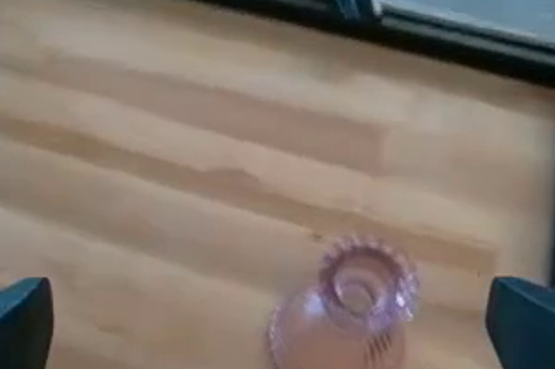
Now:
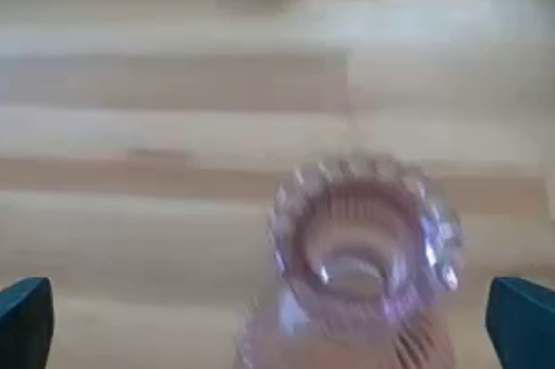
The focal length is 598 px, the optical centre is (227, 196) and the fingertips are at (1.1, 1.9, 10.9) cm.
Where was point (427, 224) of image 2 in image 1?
[402, 283]
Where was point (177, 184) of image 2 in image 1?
[247, 199]
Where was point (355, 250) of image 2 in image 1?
[360, 282]
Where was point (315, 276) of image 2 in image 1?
[334, 292]
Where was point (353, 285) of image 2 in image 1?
[354, 302]
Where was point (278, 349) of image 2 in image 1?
[298, 326]
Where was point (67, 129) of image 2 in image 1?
[174, 138]
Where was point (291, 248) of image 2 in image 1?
[325, 277]
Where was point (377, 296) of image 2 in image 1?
[366, 313]
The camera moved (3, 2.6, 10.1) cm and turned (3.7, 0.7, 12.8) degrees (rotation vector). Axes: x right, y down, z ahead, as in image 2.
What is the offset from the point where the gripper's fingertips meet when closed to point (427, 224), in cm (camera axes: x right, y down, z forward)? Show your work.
Match in image 1: (402, 283)
Lens distortion: small
Without the rotation = (402, 283) rotated by (-3.7, -0.7, -12.8) degrees = (415, 282)
Disparity in y = 282 - 224 = 58 px
Pixels from centre = 282 - 196 = 86 px
Depth = (focal length * move down - pixels from centre * move ahead) / disparity = (598 * 2.6 - 86 * 10.1) / 58 = (1554.8 - 868.6) / 58 = 686.2 / 58 = 11.8 cm
Right of the camera = (x - centre x) * depth / focal length = (427 - 227) * 11.8 / 598 = 3.9 cm
Down from the camera = (y - centre y) * depth / focal length = (224 - 196) * 11.8 / 598 = 0.6 cm
Offset = (right, down, depth) - fingertips = (3.9, 0.6, 11.8) - (1.1, 1.9, 10.9) = (2.8, -1.3, 0.9) cm
Between the fingers? maybe
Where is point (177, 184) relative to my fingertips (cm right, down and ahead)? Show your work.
Match in image 1: (247, 199)
Lens distortion: small
Without the rotation = (247, 199) rotated by (-3.7, -0.7, -12.8) degrees = (244, 234)
Disparity in x = 244 - 177 = 67 px
Pixels from centre = 244 - 227 = 17 px
Depth = (focal length * move right - pixels from centre * move ahead) / disparity = (598 * 3 - 17 * 10.1) / 67 = (1794 - 171.7) / 67 = 1622.3 / 67 = 24.2 cm
Right of the camera = (x - centre x) * depth / focal length = (177 - 227) * 24.2 / 598 = -2.0 cm
Down from the camera = (y - centre y) * depth / focal length = (184 - 196) * 24.2 / 598 = -0.5 cm
Offset = (right, down, depth) - fingertips = (-2.0, -0.5, 24.2) - (1.1, 1.9, 10.9) = (-3.1, -2.4, 13.3) cm
Between the fingers? no
